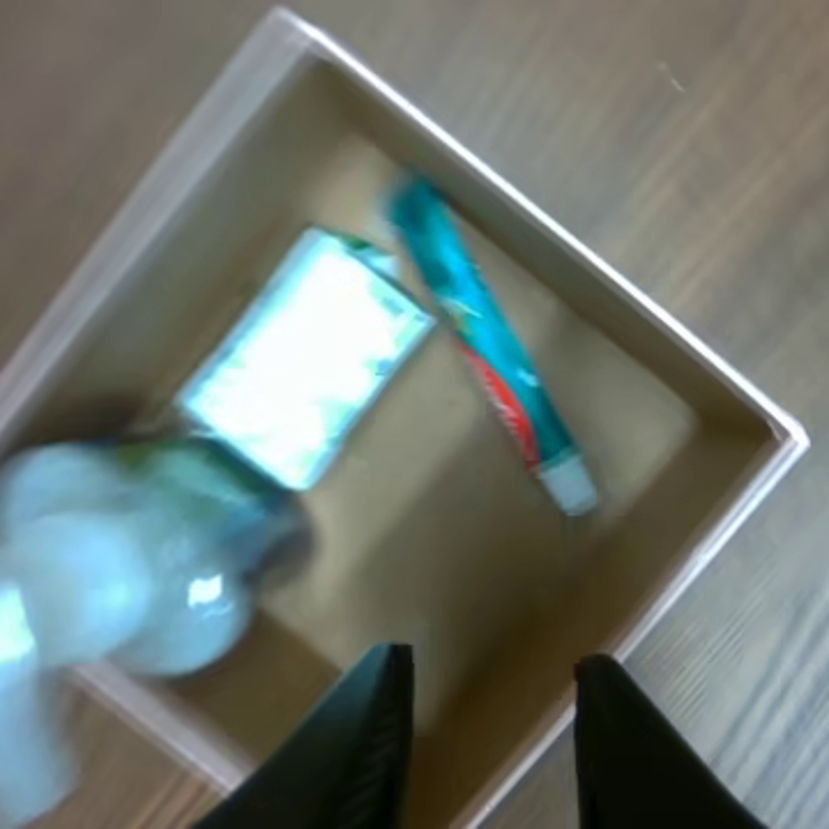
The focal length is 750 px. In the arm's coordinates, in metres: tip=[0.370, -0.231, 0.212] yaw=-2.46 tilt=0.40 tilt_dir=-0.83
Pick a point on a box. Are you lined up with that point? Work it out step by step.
Box: pixel (452, 567)
Going straight down, the gripper lands at: (499, 470)
Error right in the picture ~ -0.021 m
Error up in the picture ~ -0.041 m
Picture right, in the arm's axes = (cos(yaw), sin(yaw)) = (cos(-2.46), sin(-2.46)) = (-0.777, -0.630)
Picture up, in the arm's axes = (-sin(yaw), cos(yaw)) = (0.630, -0.777)
Move = error right * picture right + error up * picture up = -0.021 * (-0.777, -0.630) + (-0.041) * (0.630, -0.777) = (-0.010, 0.045) m
Goal = tip + move = (0.370, -0.231) + (-0.010, 0.045) = (0.360, -0.186) m
Distance to move = sqrt((-0.010)**2 + 0.045**2) = 0.046 m
Lined up (within 0.02 m)? 0.046 >= 0.02, so no
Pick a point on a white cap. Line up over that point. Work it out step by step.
White cap: pixel (565, 480)
Going straight down, the gripper lands at: (499, 470)
Error right in the picture ~ 0.026 m
Error up in the picture ~ -0.002 m
Picture right, in the arm's axes = (cos(yaw), sin(yaw)) = (cos(-2.46), sin(-2.46)) = (-0.777, -0.630)
Picture up, in the arm's axes = (-sin(yaw), cos(yaw)) = (0.630, -0.777)
Move = error right * picture right + error up * picture up = 0.026 * (-0.777, -0.630) + (-0.002) * (0.630, -0.777) = (-0.021, -0.015) m
Goal = tip + move = (0.370, -0.231) + (-0.021, -0.015) = (0.349, -0.246) m
Distance to move = sqrt((-0.021)**2 + (-0.015)**2) = 0.026 m
Lined up to begin with (within 0.02 m)? 0.026 >= 0.02, so no
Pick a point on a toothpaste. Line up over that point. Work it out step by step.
Toothpaste: pixel (498, 358)
Going straight down, the gripper lands at: (499, 470)
Error right in the picture ~ -0.001 m
Error up in the picture ~ 0.046 m
Picture right, in the arm's axes = (cos(yaw), sin(yaw)) = (cos(-2.46), sin(-2.46)) = (-0.777, -0.630)
Picture up, in the arm's axes = (-sin(yaw), cos(yaw)) = (0.630, -0.777)
Move = error right * picture right + error up * picture up = -0.001 * (-0.777, -0.630) + 0.046 * (0.630, -0.777) = (0.030, -0.035) m
Goal = tip + move = (0.370, -0.231) + (0.030, -0.035) = (0.400, -0.266) m
Distance to move = sqrt(0.030**2 + (-0.035)**2) = 0.046 m
Lined up to begin with (within 0.02 m)? 0.046 >= 0.02, so no
